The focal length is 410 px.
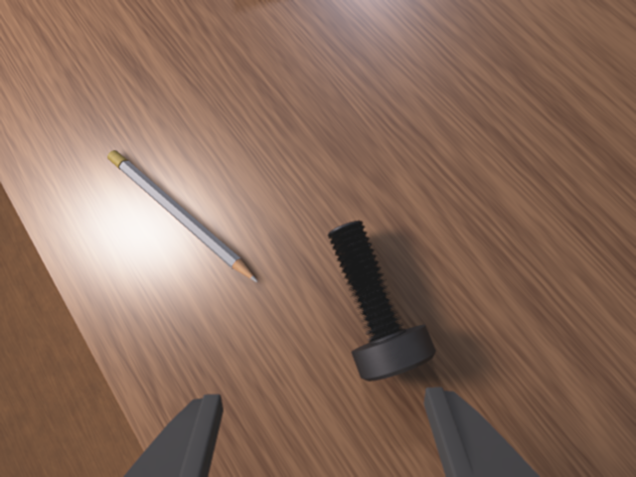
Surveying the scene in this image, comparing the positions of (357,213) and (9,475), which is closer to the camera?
(357,213)

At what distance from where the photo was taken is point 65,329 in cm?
139.5

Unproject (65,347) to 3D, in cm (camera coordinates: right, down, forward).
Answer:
(-85.8, 36.9, 138.6)

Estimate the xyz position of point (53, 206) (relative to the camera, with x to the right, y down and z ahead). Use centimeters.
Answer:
(-18.2, -2.2, 28.1)

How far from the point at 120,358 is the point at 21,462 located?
157.5 cm

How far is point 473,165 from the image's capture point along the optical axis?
0.705ft

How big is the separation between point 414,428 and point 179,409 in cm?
13.4

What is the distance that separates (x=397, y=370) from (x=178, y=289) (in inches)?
5.61

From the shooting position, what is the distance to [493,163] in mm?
212

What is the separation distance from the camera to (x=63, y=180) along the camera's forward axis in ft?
0.924

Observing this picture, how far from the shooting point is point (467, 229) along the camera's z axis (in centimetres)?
21.2

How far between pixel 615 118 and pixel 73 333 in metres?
1.581

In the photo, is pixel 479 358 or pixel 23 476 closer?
pixel 479 358

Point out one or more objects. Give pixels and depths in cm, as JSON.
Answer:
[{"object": "pencil", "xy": [180, 214], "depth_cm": 24.7}, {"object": "bolt", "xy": [377, 310], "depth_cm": 19.4}]

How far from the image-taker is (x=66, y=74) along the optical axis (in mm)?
293

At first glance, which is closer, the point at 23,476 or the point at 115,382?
the point at 115,382

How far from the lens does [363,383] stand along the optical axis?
0.215m

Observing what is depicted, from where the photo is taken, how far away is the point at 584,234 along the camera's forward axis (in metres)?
0.198
